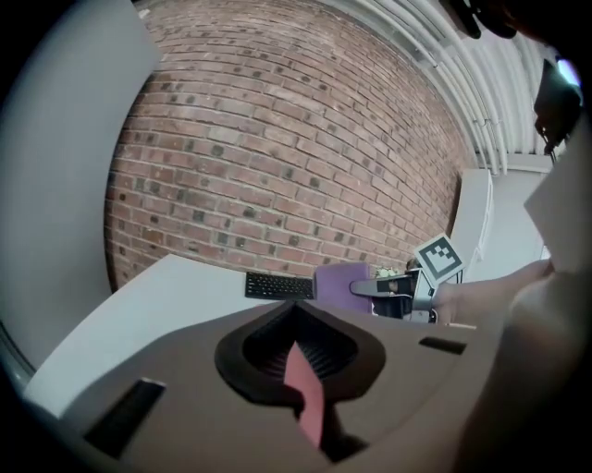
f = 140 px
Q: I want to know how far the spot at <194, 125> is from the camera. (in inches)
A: 13.5 inches
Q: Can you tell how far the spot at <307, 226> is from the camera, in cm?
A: 53.5 centimeters
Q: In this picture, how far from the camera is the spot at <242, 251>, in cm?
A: 49.5 centimeters
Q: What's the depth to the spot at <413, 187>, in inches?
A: 25.3 inches
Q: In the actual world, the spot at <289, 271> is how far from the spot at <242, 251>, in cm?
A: 20.5 centimeters
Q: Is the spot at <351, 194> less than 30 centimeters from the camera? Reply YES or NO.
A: NO
